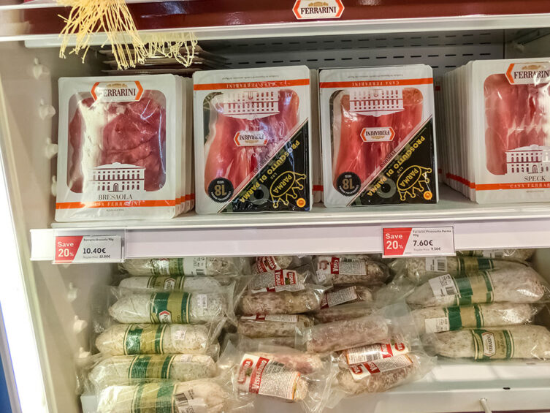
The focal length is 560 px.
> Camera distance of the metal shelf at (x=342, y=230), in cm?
Around 82.0 centimetres.
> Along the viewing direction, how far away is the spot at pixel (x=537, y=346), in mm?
Around 992 millimetres.
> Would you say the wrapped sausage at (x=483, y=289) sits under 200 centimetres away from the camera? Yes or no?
Yes.
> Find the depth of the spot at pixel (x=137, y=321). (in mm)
Around 1021 millimetres.
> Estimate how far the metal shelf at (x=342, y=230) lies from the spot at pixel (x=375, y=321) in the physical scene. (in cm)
Around 25.4 centimetres.
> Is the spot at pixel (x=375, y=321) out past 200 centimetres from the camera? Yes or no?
No.
